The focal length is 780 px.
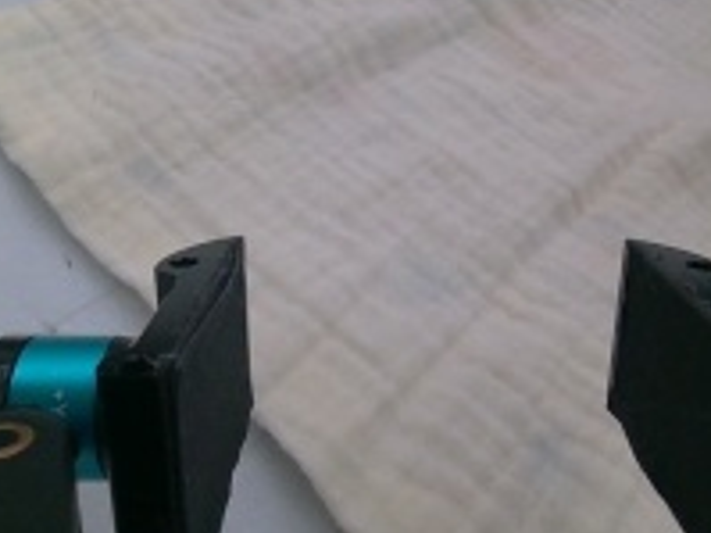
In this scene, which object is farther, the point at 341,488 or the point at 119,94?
the point at 119,94

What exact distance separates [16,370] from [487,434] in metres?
0.105

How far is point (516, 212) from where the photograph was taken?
200 millimetres

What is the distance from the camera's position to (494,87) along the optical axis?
23.1 centimetres

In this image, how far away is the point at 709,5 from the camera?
27.6 centimetres

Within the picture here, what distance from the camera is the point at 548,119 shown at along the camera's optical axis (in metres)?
0.225

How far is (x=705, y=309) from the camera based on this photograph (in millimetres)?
84

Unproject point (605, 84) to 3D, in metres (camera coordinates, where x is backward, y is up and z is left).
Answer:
(-0.239, 0.056, -0.078)

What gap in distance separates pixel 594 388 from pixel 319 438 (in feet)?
0.205

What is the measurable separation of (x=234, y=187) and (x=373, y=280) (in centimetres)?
4.3

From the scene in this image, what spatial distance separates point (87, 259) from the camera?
17.4 centimetres

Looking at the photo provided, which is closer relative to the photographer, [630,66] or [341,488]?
[341,488]

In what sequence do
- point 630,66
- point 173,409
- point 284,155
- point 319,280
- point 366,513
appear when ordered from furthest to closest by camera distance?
point 630,66, point 284,155, point 319,280, point 366,513, point 173,409

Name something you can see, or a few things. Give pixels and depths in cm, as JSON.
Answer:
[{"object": "cloth", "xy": [526, 137], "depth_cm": 21.9}]

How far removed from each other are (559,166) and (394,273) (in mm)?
63

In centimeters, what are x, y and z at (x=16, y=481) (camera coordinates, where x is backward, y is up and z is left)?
(-6.3, -1.7, 2.8)

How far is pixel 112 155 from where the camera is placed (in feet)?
0.635

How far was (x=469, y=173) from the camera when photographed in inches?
8.16
